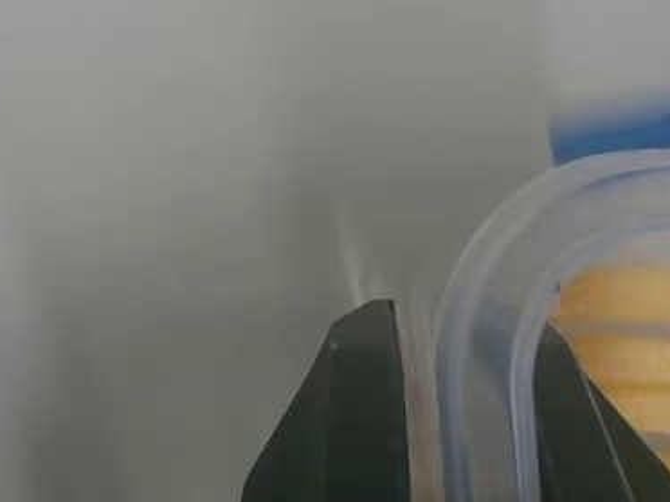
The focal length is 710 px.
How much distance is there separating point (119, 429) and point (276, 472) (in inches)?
1.80

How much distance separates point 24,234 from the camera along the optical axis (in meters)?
0.107

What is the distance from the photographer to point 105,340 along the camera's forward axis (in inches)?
4.21

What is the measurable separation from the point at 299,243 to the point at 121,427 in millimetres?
38

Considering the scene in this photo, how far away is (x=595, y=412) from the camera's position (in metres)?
0.072

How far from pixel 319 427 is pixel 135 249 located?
0.053 metres

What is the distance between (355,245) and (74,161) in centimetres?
4.5

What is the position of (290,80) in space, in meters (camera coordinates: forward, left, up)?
(0.121, 0.007, 0.029)

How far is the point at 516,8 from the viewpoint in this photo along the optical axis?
133 millimetres

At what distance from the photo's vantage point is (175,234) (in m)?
0.112

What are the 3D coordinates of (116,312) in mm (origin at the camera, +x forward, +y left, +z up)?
(108, 32, -9)

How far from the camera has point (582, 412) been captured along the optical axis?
0.235 ft

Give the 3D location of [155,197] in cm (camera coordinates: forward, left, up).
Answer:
(11.2, 2.8, 0.8)

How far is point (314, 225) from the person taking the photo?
0.116 metres

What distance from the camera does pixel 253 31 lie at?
0.395 ft

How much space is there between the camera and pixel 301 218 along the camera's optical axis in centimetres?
11.6
